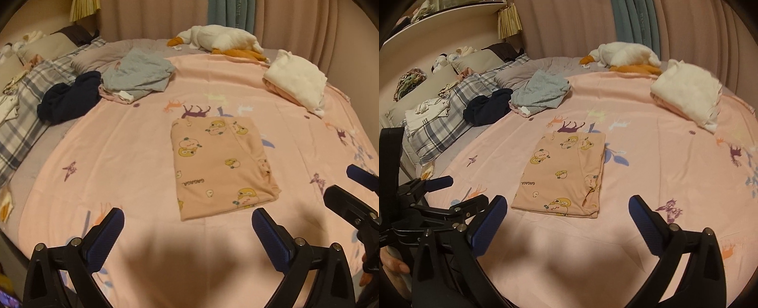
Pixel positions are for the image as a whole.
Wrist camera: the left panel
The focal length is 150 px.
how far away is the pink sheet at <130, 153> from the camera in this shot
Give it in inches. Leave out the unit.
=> 12
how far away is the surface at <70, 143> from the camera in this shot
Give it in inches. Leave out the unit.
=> 13
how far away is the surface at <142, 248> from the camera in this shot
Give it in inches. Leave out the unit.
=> 7
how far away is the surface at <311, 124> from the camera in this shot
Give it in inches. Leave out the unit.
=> 15
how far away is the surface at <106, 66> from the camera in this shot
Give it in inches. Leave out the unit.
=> 24
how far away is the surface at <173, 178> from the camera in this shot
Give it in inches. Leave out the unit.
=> 11
